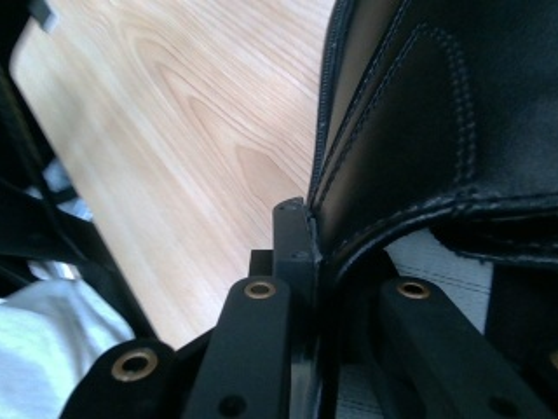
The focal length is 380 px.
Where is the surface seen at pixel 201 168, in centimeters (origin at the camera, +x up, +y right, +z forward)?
(2.7, -5.1, 25.0)

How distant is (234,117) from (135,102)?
103 mm

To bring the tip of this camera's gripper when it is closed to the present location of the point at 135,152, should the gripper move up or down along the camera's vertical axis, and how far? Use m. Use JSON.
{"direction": "up", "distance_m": 0.049}

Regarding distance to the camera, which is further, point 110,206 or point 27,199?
point 27,199

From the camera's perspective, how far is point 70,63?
13.80 inches

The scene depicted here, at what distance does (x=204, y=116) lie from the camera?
0.255 metres

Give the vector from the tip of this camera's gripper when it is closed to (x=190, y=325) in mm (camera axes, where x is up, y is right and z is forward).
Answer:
(-66, -65, 126)

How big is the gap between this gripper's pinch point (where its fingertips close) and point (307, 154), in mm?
105

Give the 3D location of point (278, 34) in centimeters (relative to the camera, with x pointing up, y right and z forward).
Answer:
(10.8, 0.0, 23.2)

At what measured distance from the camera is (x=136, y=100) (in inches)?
11.56

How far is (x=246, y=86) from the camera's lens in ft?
0.785

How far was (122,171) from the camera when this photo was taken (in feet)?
0.957

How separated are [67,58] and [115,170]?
0.145 metres

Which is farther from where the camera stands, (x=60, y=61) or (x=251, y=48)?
(x=60, y=61)

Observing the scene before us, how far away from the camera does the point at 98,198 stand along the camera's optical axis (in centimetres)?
30.3

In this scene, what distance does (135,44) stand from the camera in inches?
11.98

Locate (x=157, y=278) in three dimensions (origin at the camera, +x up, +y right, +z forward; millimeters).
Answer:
(-47, -82, 258)

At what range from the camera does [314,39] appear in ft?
0.716

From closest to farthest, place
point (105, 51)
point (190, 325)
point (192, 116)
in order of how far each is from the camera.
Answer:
point (190, 325), point (192, 116), point (105, 51)

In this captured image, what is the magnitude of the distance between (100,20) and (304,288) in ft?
1.158

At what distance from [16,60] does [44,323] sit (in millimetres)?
295

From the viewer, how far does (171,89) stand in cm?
27.5

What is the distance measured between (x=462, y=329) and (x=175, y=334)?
0.707ft

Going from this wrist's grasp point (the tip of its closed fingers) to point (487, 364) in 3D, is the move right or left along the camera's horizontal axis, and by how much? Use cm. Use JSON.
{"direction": "right", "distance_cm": 2.0}

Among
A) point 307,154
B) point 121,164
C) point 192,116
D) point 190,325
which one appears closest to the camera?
point 307,154

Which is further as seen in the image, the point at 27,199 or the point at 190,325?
the point at 27,199
